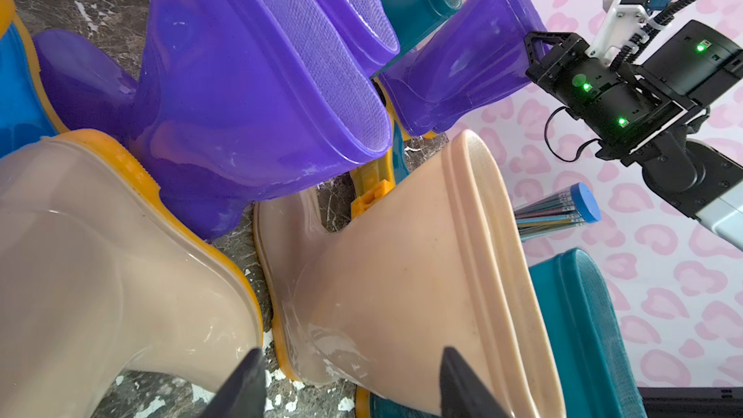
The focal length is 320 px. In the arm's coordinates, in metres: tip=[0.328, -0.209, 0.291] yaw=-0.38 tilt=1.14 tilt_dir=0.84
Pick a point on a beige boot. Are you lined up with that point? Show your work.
Beige boot: at (402, 286)
Spot straight below the gripper: (163, 384)
Gap right in the image ~ 0.097 m
Gap up in the image ~ 0.052 m
Image right, in the arm's axes = (cos(yaw), sin(yaw)) = (cos(-0.38), sin(-0.38)) = (0.929, -0.371)
Image up, in the arm's axes = (-sin(yaw), cos(yaw)) = (0.371, 0.929)
Move = gap right * image right + gap up * image up = 0.097 * (0.929, -0.371) + 0.052 * (0.371, 0.929) = (0.109, 0.012) m
New position = tip + move = (0.328, -0.209) + (0.109, 0.012) = (0.437, -0.197) m
Distance to move = sqrt(0.109**2 + 0.012**2) = 0.110 m
Lined up (within 0.02 m)? 0.110 >= 0.02, so no
